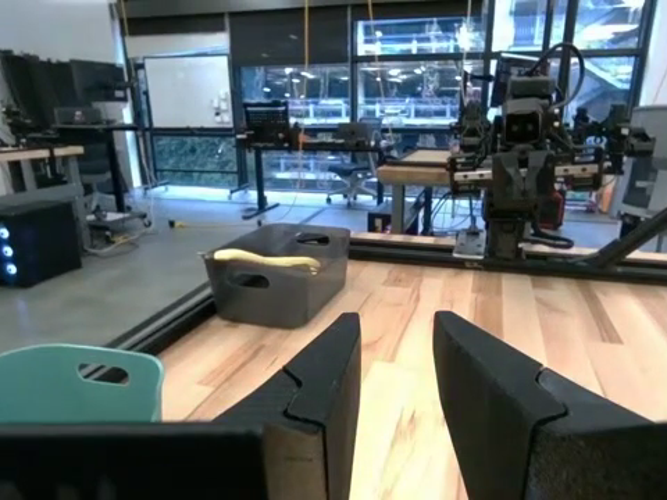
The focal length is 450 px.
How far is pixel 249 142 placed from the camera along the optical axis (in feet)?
13.912

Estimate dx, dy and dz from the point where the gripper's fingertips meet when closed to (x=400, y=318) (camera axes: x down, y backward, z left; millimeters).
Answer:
(67, -457, -70)

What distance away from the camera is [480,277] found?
2.282 ft

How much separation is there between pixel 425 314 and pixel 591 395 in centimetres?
51.9

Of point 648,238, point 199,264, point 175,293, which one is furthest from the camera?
point 199,264

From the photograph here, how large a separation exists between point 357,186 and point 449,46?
150.5cm

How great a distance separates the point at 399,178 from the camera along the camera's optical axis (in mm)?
2007

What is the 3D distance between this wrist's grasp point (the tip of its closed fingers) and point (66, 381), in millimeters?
331

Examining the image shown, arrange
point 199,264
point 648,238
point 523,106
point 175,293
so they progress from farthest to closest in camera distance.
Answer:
point 199,264 > point 175,293 > point 648,238 > point 523,106

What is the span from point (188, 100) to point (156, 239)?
1745 mm

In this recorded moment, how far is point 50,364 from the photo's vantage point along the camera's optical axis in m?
0.345

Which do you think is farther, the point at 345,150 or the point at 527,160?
the point at 345,150

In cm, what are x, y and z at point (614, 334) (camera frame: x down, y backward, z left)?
(9.9, -50.9, -33.0)

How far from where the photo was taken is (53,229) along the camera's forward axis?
3118 mm

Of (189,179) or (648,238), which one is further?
(189,179)

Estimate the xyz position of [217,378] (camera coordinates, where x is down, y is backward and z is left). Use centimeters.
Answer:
(12.7, -44.8, 11.4)

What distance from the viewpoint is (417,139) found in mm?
4267

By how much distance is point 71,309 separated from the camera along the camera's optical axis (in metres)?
2.622

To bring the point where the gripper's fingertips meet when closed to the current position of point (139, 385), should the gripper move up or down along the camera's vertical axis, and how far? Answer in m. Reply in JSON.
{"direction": "down", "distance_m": 0.077}

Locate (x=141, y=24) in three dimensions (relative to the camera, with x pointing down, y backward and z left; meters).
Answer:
(-2.390, -4.849, 2.032)

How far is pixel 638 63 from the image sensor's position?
143.18 inches

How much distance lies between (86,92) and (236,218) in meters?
1.603

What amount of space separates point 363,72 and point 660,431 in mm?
4588

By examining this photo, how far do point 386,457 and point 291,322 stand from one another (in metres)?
0.235

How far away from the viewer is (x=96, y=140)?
3802mm

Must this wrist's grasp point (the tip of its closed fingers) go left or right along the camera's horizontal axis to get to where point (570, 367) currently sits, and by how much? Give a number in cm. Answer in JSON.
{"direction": "right", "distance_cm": 22.6}

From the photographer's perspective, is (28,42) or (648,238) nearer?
(648,238)
